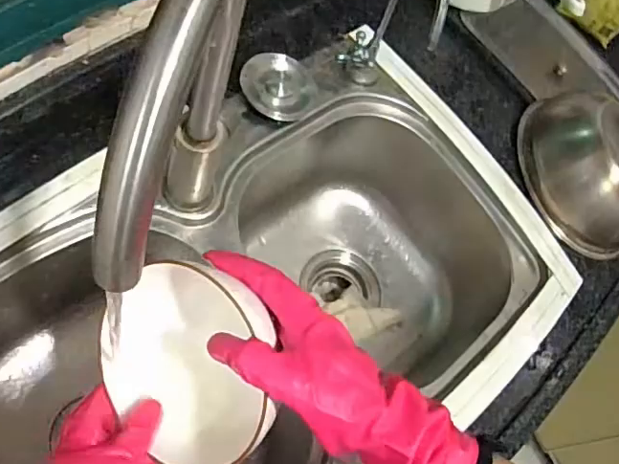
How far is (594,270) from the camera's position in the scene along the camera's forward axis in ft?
2.238

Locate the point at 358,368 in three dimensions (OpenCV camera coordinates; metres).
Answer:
(0.032, 0.081, 0.351)

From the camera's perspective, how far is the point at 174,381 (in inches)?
17.46

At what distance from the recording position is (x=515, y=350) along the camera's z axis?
0.597 meters

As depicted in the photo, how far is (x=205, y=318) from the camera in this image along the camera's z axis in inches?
18.52

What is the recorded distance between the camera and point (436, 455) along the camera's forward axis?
328 millimetres

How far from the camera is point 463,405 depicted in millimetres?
545

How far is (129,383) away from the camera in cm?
42.5

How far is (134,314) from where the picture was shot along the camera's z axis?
0.434 m

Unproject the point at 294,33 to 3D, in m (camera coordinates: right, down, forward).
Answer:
(-0.008, -0.239, 0.688)

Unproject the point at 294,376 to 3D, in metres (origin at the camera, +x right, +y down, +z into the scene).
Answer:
(-0.007, 0.083, 0.334)

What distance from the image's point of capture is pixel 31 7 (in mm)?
455
